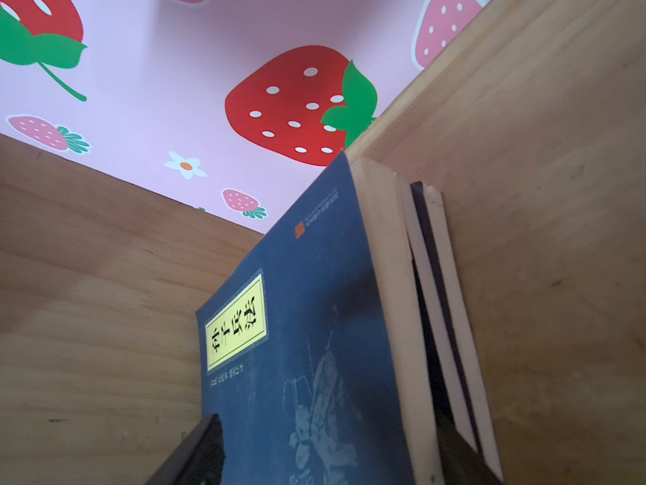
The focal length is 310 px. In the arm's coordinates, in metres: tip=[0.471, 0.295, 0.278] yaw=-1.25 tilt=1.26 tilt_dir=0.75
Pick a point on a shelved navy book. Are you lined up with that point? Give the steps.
Shelved navy book: at (299, 383)
Where the gripper would land if lowered vertically: (330, 434)
Error right in the picture ≈ -0.017 m
Error up in the picture ≈ 0.016 m
Picture right, in the arm's axes = (cos(yaw), sin(yaw)) = (cos(-1.25), sin(-1.25)) = (0.315, -0.949)
Picture up, in the arm's axes = (-sin(yaw), cos(yaw)) = (0.949, 0.315)
Move = error right · picture right + error up · picture up = -0.017 · (0.315, -0.949) + 0.016 · (0.949, 0.315) = (0.010, 0.021) m
New position = tip + move = (0.471, 0.295) + (0.010, 0.021) = (0.481, 0.316) m
Length of the move = √(0.010² + 0.021²) = 0.023 m
Lined up (within 0.02 m)? 0.023 ≥ 0.02, so no
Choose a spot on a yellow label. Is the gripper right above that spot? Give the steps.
Yellow label: at (237, 327)
Where the gripper would land if lowered vertically: (330, 434)
Error right in the picture ≈ -0.074 m
Error up in the picture ≈ 0.053 m
Picture right, in the arm's axes = (cos(yaw), sin(yaw)) = (cos(-1.25), sin(-1.25)) = (0.315, -0.949)
Picture up, in the arm's axes = (-sin(yaw), cos(yaw)) = (0.949, 0.315)
Move = error right · picture right + error up · picture up = -0.074 · (0.315, -0.949) + 0.053 · (0.949, 0.315) = (0.027, 0.087) m
New position = tip + move = (0.471, 0.295) + (0.027, 0.087) = (0.498, 0.382) m
Length of the move = √(0.027² + 0.087²) = 0.091 m
Lined up (within 0.02 m)? 0.091 ≥ 0.02, so no
